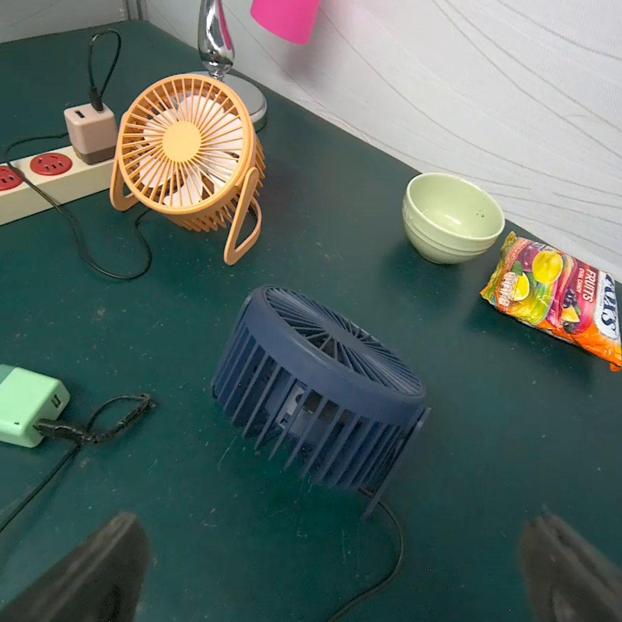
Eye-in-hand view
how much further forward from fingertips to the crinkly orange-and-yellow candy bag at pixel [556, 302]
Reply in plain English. Something like 32.7 cm.
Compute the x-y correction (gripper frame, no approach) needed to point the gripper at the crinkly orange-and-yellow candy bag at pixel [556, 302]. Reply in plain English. Move the gripper 24.1 cm to the right and 9.0 cm down.
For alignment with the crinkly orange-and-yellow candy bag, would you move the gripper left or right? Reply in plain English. Hmm, right.
